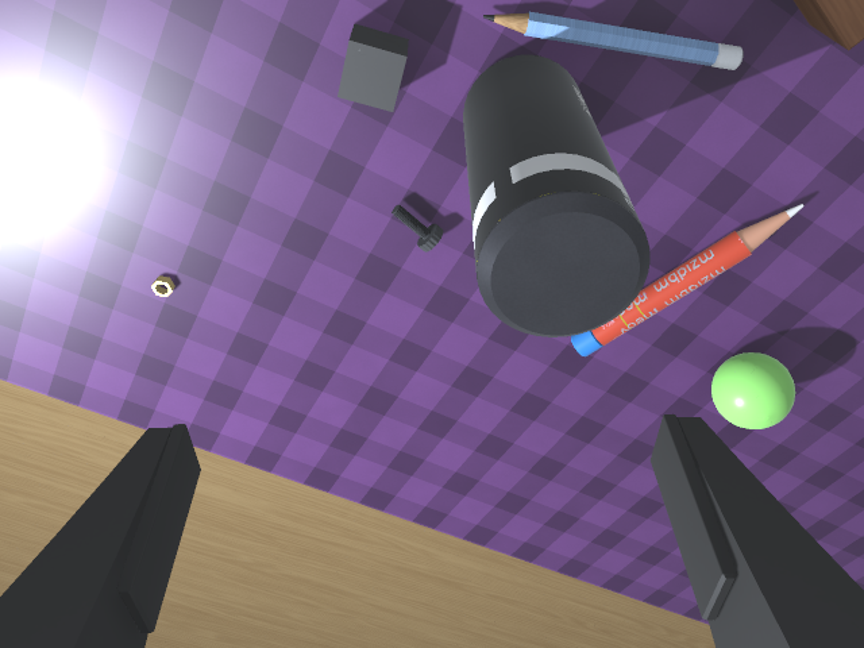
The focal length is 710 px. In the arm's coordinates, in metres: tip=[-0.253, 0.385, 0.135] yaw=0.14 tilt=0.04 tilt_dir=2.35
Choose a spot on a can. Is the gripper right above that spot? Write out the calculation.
Can: pixel (547, 204)
Spot straight below the gripper: (430, 60)
Error right in the picture: about 0.033 m
Error up in the picture: about 0.000 m
Picture right, in the arm's axes = (cos(yaw), sin(yaw)) = (cos(0.14), sin(0.14)) = (0.990, 0.140)
Picture up, in the arm's axes = (-sin(yaw), cos(yaw)) = (-0.140, 0.990)
Move = error right * picture right + error up * picture up = 0.033 * (0.990, 0.140) + 0.000 * (-0.140, 0.990) = (0.033, 0.005) m
Target = tip + move = (-0.253, 0.385) + (0.033, 0.005) = (-0.220, 0.390) m
Distance to move = sqrt(0.033^2 + 0.005^2) = 0.033 m
Lined up (within 0.02 m)? 0.033 >= 0.02, so no
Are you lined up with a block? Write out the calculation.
Block: pixel (373, 68)
Spot straight below the gripper: (430, 60)
Error right in the picture: about -0.022 m
Error up in the picture: about 0.005 m
Picture right, in the arm's axes = (cos(yaw), sin(yaw)) = (cos(0.14), sin(0.14)) = (0.990, 0.140)
Picture up, in the arm's axes = (-sin(yaw), cos(yaw)) = (-0.140, 0.990)
Move = error right * picture right + error up * picture up = -0.022 * (0.990, 0.140) + 0.005 * (-0.140, 0.990) = (-0.022, 0.002) m
Target = tip + move = (-0.253, 0.385) + (-0.022, 0.002) = (-0.275, 0.387) m
Distance to move = sqrt((-0.022)^2 + 0.002^2) = 0.022 m
Lined up (within 0.02 m)? 0.022 >= 0.02, so no
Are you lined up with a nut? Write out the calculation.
Nut: pixel (159, 289)
Spot straight below the gripper: (430, 60)
Error right in the picture: about -0.146 m
Error up in the picture: about -0.118 m
Picture right, in the arm's axes = (cos(yaw), sin(yaw)) = (cos(0.14), sin(0.14)) = (0.990, 0.140)
Picture up, in the arm's axes = (-sin(yaw), cos(yaw)) = (-0.140, 0.990)
Move = error right * picture right + error up * picture up = -0.146 * (0.990, 0.140) + (-0.118) * (-0.140, 0.990) = (-0.128, -0.137) m
Target = tip + move = (-0.253, 0.385) + (-0.128, -0.137) = (-0.381, 0.248) m
Distance to move = sqrt((-0.128)^2 + (-0.137)^2) = 0.187 m
Lined up (within 0.02 m)? 0.187 >= 0.02, so no
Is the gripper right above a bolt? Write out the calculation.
Bolt: pixel (417, 227)
Spot straight below the gripper: (430, 60)
Error right in the picture: about -0.008 m
Error up in the picture: about -0.077 m
Picture right, in the arm's axes = (cos(yaw), sin(yaw)) = (cos(0.14), sin(0.14)) = (0.990, 0.140)
Picture up, in the arm's axes = (-sin(yaw), cos(yaw)) = (-0.140, 0.990)
Move = error right * picture right + error up * picture up = -0.008 * (0.990, 0.140) + (-0.077) * (-0.140, 0.990) = (0.003, -0.077) m
Target = tip + move = (-0.253, 0.385) + (0.003, -0.077) = (-0.250, 0.308) m
Distance to move = sqrt(0.003^2 + (-0.077)^2) = 0.077 m
Lined up (within 0.02 m)? 0.077 >= 0.02, so no
